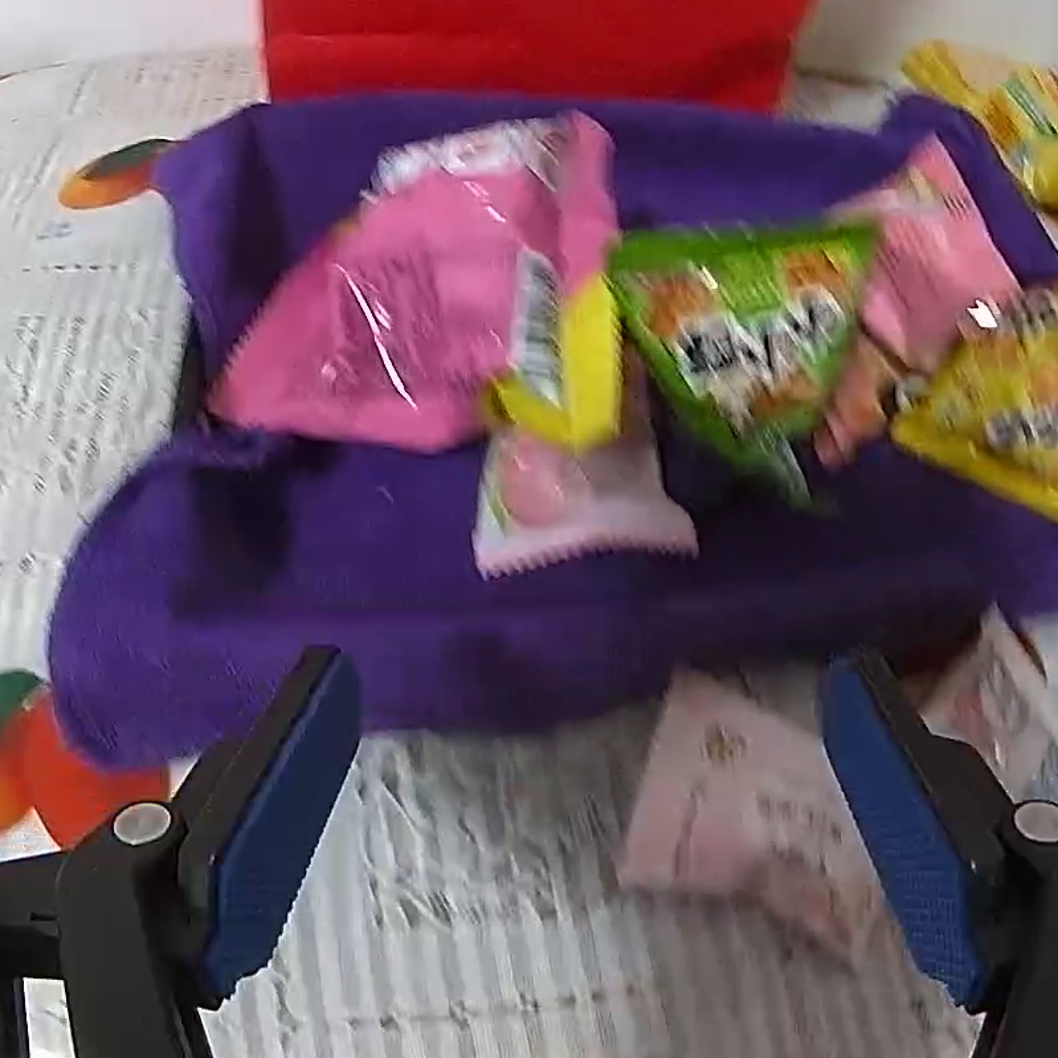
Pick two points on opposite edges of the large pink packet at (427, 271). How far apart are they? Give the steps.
Physical size: about 8.8 cm
Edge pixels: (369, 441), (476, 130)
Size in the image = sqrt((476 - 369)^2 + (441 - 130)^2) = 329 px
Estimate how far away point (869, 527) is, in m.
0.237
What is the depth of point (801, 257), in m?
0.196
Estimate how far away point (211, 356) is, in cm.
20.4
